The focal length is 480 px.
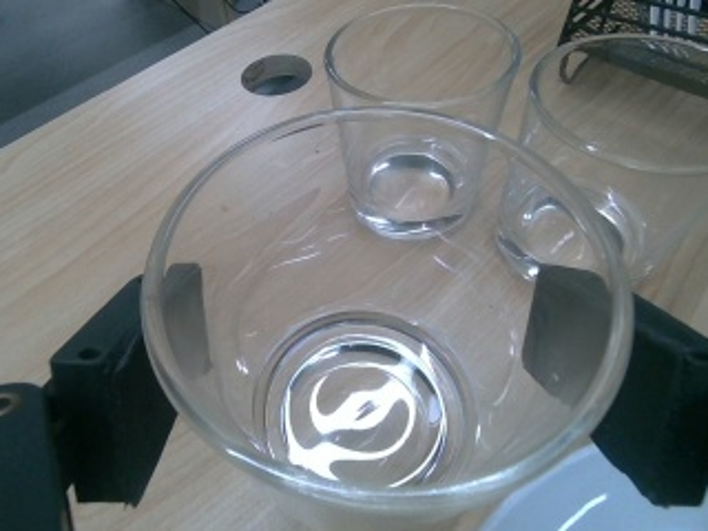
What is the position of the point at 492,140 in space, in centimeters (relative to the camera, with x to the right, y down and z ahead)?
(2.7, -2.4, 9.6)

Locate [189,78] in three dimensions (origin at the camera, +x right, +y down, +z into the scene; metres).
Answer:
(-0.116, -0.132, 0.329)

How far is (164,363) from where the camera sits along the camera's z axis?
66 millimetres

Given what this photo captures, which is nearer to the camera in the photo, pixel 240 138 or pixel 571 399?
pixel 571 399

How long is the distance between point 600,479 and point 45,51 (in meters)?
1.881

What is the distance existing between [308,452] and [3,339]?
0.577 ft

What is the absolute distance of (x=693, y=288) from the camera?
0.218 metres

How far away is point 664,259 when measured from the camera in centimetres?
22.8

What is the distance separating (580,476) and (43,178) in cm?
30.8

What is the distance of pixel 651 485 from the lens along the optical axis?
7.5 centimetres

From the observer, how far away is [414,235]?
0.125 metres

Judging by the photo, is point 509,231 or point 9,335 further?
point 9,335

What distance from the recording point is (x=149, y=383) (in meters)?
0.074

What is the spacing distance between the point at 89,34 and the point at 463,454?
188.8cm

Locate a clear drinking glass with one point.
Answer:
[366, 222]

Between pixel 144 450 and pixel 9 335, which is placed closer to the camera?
pixel 144 450

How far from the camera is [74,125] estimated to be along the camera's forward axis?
302mm

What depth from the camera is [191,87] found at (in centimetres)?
32.3
